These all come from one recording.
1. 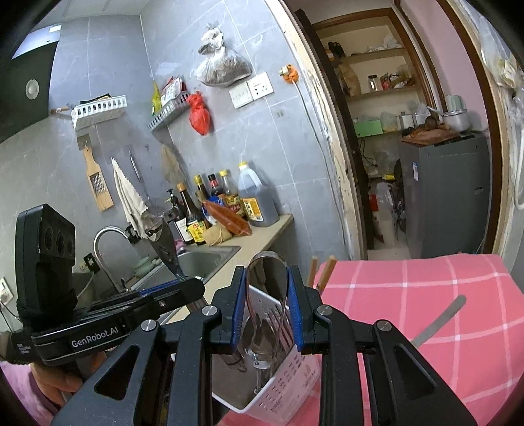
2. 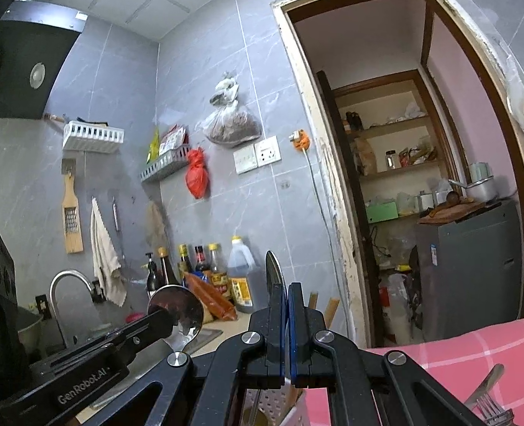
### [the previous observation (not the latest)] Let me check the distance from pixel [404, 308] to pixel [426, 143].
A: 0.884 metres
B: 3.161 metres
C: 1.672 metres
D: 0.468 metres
A

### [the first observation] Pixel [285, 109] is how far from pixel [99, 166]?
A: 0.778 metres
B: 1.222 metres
A

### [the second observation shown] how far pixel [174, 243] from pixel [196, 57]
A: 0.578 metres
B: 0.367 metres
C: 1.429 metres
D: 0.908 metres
D

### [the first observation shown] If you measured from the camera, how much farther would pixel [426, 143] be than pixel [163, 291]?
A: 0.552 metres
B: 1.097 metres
A

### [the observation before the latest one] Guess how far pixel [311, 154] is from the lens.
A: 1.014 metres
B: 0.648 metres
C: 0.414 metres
B

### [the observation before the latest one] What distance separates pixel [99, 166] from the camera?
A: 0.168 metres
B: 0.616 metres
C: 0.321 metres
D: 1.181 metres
B

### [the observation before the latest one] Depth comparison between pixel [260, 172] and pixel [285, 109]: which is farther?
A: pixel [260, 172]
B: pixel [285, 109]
A

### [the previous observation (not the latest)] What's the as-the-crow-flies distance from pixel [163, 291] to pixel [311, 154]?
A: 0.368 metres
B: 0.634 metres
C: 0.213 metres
B

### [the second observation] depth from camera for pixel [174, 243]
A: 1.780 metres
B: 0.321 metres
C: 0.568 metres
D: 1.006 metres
D

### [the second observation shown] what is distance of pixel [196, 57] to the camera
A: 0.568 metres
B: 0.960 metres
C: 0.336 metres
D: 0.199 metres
B

